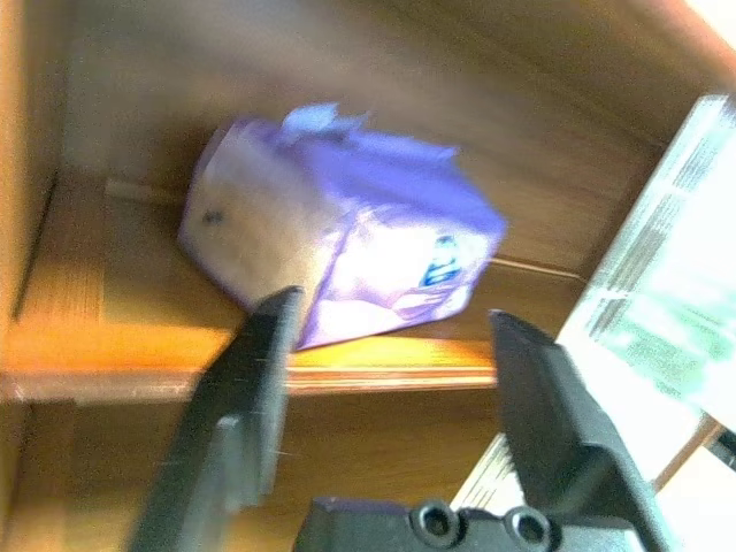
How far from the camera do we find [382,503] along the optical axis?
0.209ft

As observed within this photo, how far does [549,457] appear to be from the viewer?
0.081 m

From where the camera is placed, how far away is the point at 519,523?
0.064m

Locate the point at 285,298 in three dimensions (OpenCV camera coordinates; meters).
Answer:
(-0.020, 0.005, 0.112)

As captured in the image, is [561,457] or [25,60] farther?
[25,60]

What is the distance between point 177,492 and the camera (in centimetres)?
6.8

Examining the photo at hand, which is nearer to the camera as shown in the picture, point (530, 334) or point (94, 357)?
point (530, 334)

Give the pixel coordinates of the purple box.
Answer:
(346, 254)

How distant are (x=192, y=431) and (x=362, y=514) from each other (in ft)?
0.103

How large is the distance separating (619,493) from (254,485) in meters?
0.060

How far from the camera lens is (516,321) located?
0.361ft

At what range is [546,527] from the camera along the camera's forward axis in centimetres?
6.3

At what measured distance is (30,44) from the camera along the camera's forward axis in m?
0.135

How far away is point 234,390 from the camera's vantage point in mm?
78

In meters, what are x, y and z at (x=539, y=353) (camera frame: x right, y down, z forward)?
(0.035, 0.015, 0.091)

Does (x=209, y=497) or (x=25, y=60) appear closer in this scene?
(x=209, y=497)

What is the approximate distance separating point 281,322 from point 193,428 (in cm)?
2.9
